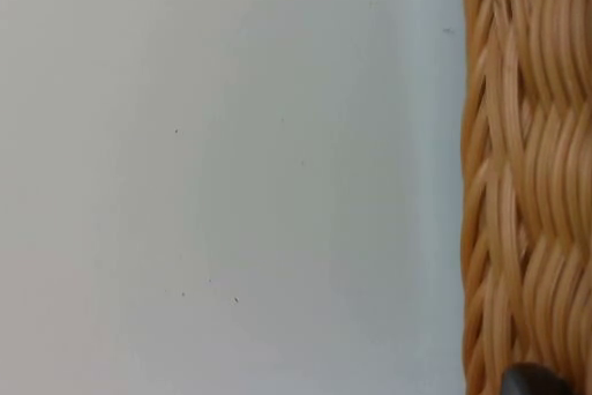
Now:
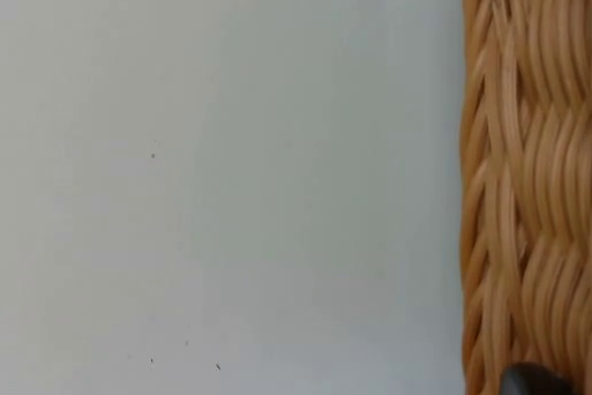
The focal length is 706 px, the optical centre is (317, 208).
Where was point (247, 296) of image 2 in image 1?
[249, 244]
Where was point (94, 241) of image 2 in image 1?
[121, 203]
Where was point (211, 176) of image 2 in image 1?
[212, 146]
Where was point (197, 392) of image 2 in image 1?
[215, 324]
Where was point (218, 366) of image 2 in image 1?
[230, 303]
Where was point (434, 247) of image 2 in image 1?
[404, 199]
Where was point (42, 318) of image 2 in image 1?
[85, 265]
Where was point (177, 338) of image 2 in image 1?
[194, 280]
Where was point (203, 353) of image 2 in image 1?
[217, 292]
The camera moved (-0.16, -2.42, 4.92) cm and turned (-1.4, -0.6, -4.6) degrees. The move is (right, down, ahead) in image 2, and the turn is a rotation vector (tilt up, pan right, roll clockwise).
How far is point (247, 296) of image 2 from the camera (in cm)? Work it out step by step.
Match in image 1: (249, 244)
Lens distortion: small
With the camera's turn undone = (249, 244) rotated by (1.4, 0.6, 4.6) degrees = (255, 221)
Parallax in y = 221 - 296 = -75 px
Pixels from centre = 221 - 208 = 13 px
Depth = (focal length * move down - pixels from centre * move ahead) / parallax = (706 * (-2.42) - 13 * 4.92) / (-75) = (-1708.52 - 63.96) / (-75) = -1772.48 / (-75) = 23.6 cm
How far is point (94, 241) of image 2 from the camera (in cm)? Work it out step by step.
Match in image 1: (121, 203)
Lens distortion: small
With the camera's turn undone = (121, 203) rotated by (1.4, 0.6, 4.6) degrees = (131, 170)
Parallax in y = 170 - 241 = -71 px
Pixels from centre = 170 - 208 = -38 px
Depth = (focal length * move down - pixels from centre * move ahead) / parallax = (706 * (-2.42) - (-38) * 4.92) / (-71) = (-1708.52 - (-186.96)) / (-71) = -1521.56 / (-71) = 21.4 cm
